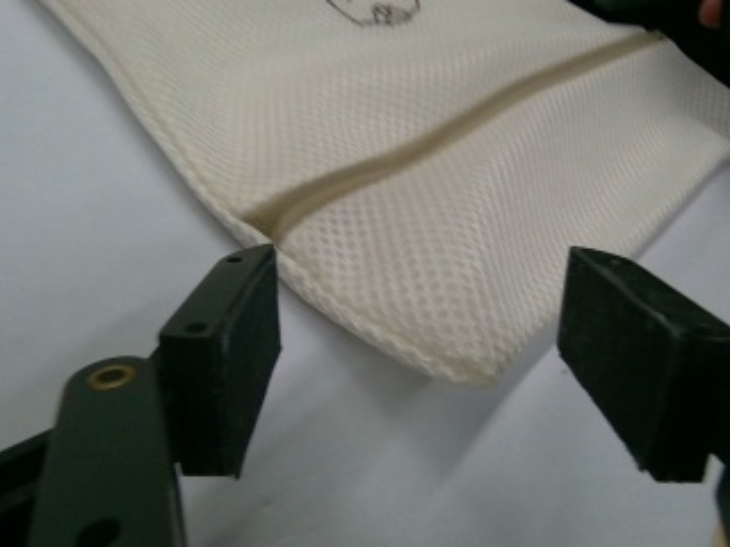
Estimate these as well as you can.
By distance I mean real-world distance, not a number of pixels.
> Calculate the distance from pixel (x=354, y=381) to pixel (x=220, y=149). Roughly is fine. Tell me briefly.
Estimated: 9 cm.
> distance from camera to pixel (x=192, y=415)? Roughly is fine. Tell me briefly.
7 cm from the camera.
> Order pixel (x=220, y=149) and pixel (x=12, y=409) by distance to the camera: which is closest? Tell me briefly.
Pixel (x=12, y=409) is closest.
> Depth of pixel (x=354, y=381) from the viewer? Roughly is fine. Tell me briefly.
Close to 11 cm.
